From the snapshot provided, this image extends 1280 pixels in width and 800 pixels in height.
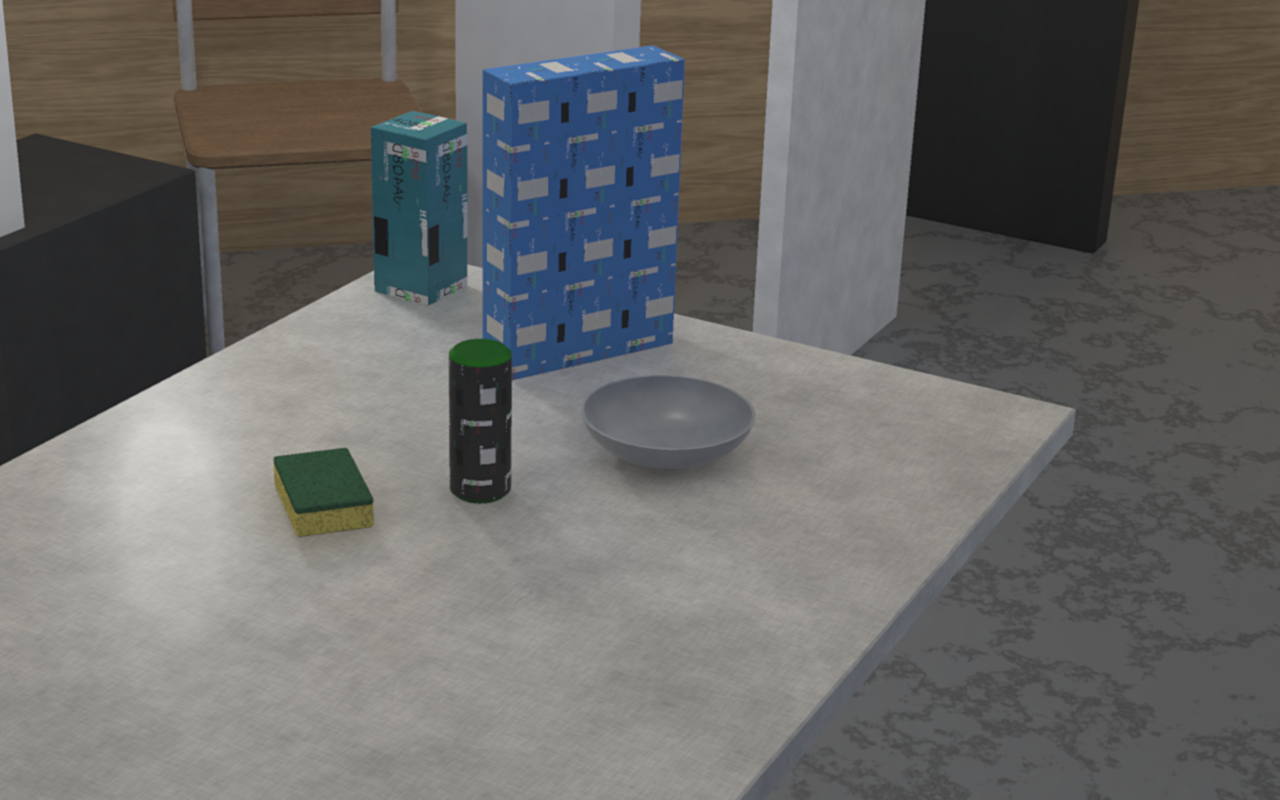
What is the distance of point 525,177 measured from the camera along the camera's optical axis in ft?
6.27

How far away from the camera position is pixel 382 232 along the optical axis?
214.9 centimetres

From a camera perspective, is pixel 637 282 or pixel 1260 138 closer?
pixel 637 282

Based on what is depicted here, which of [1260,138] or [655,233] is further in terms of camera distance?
[1260,138]

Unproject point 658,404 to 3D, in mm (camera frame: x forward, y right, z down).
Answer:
(1911, 17, 4)

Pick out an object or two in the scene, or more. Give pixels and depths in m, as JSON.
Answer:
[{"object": "box", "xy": [419, 207], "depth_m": 2.111}, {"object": "can", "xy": [480, 420], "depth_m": 1.720}]

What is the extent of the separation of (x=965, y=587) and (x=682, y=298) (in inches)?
48.39

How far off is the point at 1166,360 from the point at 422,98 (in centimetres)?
162.7

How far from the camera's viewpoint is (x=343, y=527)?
5.586 feet

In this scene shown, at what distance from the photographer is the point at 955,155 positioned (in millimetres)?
4626

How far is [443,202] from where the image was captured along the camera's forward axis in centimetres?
213.0

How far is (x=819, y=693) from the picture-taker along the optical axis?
1.51m

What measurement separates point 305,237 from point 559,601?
293.2 cm

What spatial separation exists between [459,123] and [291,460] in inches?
20.13

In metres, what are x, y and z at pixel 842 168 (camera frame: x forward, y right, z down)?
(3.725, 0.366, -0.418)

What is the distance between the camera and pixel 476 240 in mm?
4028

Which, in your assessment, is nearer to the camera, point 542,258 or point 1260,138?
point 542,258

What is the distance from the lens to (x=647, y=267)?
6.655 ft
